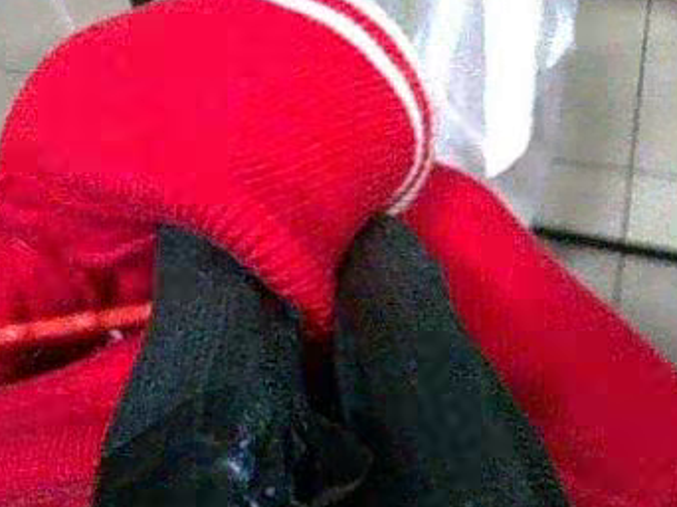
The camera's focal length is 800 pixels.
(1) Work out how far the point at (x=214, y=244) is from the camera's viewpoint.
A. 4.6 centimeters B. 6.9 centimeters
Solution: B
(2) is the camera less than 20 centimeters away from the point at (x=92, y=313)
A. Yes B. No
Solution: A
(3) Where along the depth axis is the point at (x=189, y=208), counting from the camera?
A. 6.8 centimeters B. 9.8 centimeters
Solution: A
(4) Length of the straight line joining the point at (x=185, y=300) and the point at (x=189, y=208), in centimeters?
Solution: 0.8 centimeters.
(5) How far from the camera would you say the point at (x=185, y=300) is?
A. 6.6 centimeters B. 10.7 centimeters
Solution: A
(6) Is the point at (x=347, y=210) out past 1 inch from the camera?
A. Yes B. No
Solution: A
